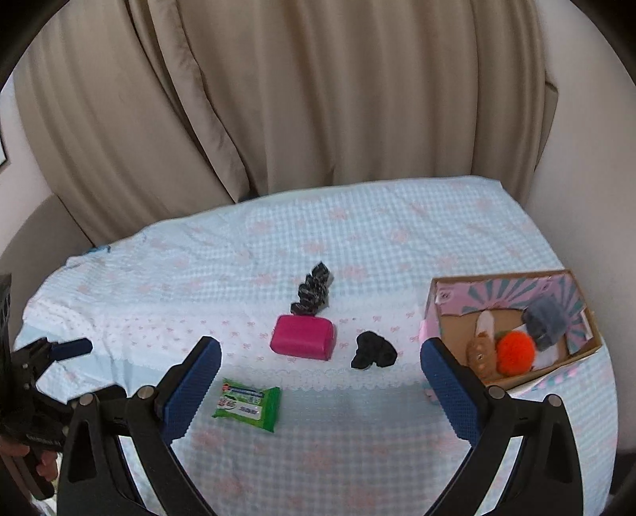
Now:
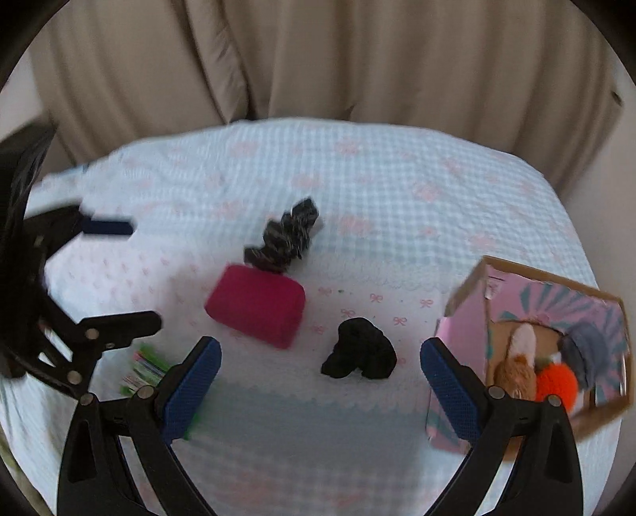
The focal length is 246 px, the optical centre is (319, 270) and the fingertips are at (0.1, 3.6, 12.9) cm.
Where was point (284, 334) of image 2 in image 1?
[325, 352]
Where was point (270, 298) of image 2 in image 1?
[312, 331]
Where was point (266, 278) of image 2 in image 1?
[306, 320]
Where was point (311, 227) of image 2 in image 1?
[326, 281]
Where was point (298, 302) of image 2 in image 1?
[329, 331]
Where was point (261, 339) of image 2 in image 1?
[310, 358]
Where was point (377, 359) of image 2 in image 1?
[383, 354]
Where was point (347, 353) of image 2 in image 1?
[364, 353]
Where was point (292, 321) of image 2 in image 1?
[328, 343]
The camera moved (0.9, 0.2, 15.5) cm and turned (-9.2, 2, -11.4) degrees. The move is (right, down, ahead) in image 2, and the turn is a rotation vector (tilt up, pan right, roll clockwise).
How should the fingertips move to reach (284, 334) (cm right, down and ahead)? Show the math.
In image 1: (325, 352)
Lens distortion: too large to triangulate
Depth ≈ 22.7 cm
Right of the camera ≈ -3.3 cm
Down from the camera ≈ 6.1 cm
Offset = (right, down, depth) - fingertips = (-3.3, 6.1, 22.7) - (0.1, 3.6, 12.9) = (-3.4, 2.5, 9.8) cm
Would the fingertips close on that exact spot? no
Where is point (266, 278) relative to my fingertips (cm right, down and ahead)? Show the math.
In image 1: (306, 320)
Lens distortion: small
Without the rotation = (306, 320) rotated by (9.2, -2, 11.4) degrees = (292, 276)
Disparity in x = 292 - 266 = 26 px
Pixels from centre = 292 - 319 = -27 px
Depth = (focal length · move right - pixels from centre · move ahead) / disparity = (246 · 0.9 - (-27) · 15.5) / 26 = (221.4 - (-418.5)) / 26 = 639.9 / 26 = 24.6 cm
Right of the camera = (x - centre x) · depth / focal length = (266 - 319) · 24.6 / 246 = -5.3 cm
Down from the camera = (y - centre y) · depth / focal length = (278 - 270) · 24.6 / 246 = 0.8 cm
Offset = (right, down, depth) - fingertips = (-5.3, 0.8, 24.6) - (0.1, 3.6, 12.9) = (-5.4, -2.8, 11.7) cm
Would the fingertips close on that exact spot? no
